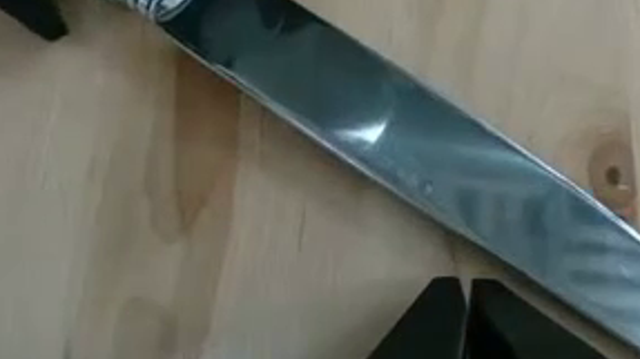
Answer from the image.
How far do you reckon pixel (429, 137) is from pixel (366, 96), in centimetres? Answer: Approx. 1.1 centimetres
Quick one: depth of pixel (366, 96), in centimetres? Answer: Approx. 11.1 centimetres
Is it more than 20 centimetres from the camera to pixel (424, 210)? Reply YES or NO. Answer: NO
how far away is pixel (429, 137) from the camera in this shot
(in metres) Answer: Approx. 0.110 metres
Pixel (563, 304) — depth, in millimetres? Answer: Approx. 109 millimetres
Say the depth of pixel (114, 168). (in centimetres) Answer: Approx. 11.7 centimetres
